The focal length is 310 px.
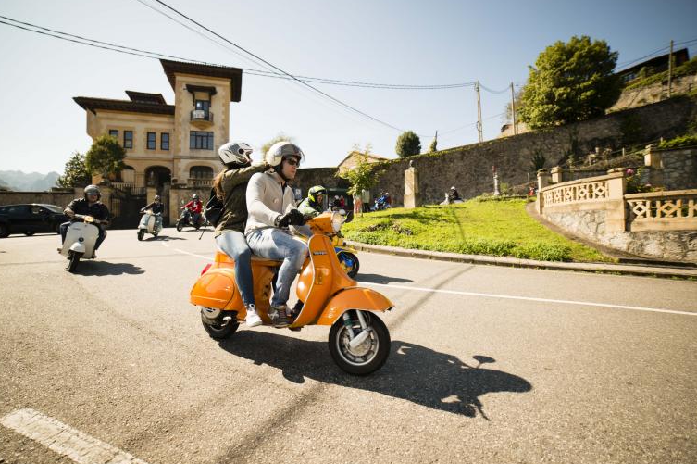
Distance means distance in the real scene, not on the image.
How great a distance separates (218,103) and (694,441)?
43.3 meters

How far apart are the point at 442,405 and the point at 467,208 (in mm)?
16591

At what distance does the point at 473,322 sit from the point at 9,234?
939 inches

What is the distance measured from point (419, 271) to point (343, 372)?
204 inches

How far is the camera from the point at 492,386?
2.45m

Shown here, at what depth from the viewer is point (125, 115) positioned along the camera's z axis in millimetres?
37080

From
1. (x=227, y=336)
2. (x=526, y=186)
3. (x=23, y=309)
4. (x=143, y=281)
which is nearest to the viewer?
(x=227, y=336)

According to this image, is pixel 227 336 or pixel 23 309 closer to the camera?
pixel 227 336

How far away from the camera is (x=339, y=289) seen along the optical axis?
276 cm

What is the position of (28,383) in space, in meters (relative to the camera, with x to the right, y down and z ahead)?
(-2.46, 1.17, 2.33)

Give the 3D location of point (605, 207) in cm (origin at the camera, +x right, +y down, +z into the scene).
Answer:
(850, -79, 1035)

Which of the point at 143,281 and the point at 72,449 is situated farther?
the point at 143,281

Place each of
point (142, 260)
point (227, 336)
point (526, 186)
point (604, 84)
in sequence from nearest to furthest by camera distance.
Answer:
point (227, 336) → point (142, 260) → point (526, 186) → point (604, 84)

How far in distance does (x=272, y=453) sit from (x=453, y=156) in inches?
1428

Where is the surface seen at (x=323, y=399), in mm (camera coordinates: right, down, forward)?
(-186, 1239, 2271)

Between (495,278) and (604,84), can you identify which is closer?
(495,278)

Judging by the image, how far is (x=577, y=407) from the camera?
2171 millimetres

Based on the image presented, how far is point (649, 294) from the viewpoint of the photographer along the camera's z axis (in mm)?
5600

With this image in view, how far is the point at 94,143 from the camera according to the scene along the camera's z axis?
1244 inches

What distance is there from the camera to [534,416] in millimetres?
2066

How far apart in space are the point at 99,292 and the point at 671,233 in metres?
13.7

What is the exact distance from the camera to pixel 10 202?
86.1 feet

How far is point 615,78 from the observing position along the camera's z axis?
105ft
